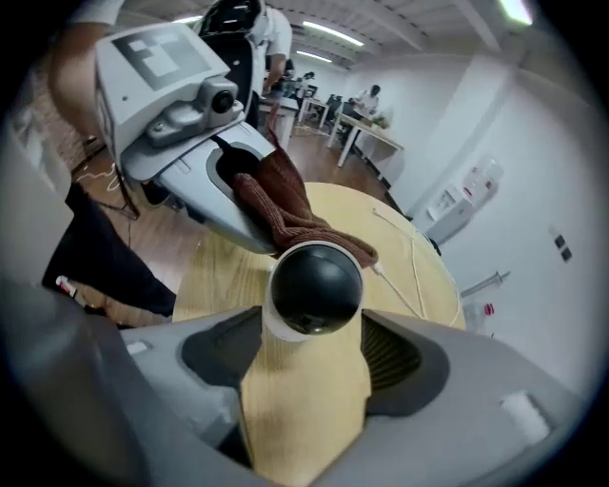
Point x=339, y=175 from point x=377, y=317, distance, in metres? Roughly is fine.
Around 2.31 metres, point to point.
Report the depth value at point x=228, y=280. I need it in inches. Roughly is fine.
Its depth is about 7 inches.
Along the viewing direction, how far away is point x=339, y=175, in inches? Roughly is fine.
I'd say 82 inches.
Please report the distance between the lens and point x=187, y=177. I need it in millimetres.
I'd estimate 93 millimetres.
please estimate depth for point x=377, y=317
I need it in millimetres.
I'd say 54 millimetres.
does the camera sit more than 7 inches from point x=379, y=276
yes
